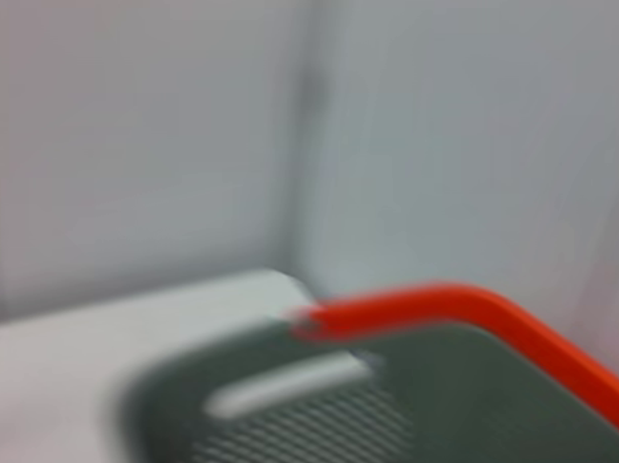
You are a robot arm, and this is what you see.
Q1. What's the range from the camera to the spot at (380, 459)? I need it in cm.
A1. 56 cm.

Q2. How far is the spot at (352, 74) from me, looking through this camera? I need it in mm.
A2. 694 mm.

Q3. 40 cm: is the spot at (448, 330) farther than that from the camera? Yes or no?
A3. Yes.

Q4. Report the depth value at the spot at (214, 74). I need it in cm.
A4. 76 cm.

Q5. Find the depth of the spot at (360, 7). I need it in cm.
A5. 67 cm.

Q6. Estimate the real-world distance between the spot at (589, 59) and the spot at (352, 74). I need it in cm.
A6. 26 cm.

